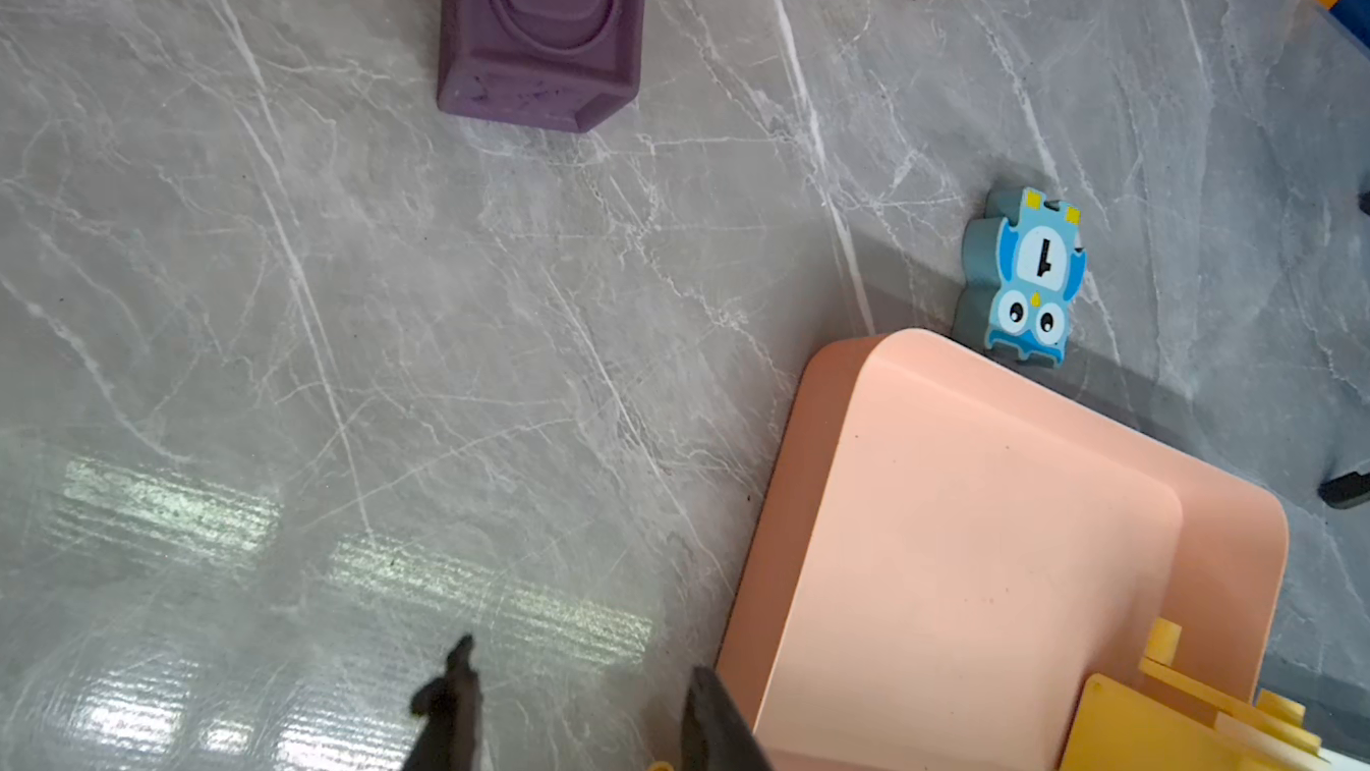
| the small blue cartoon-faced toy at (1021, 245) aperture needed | 0.056 metres |
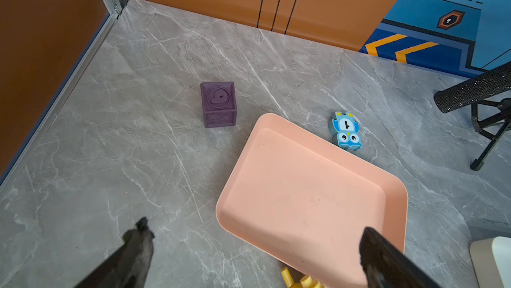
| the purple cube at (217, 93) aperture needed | 0.053 metres |
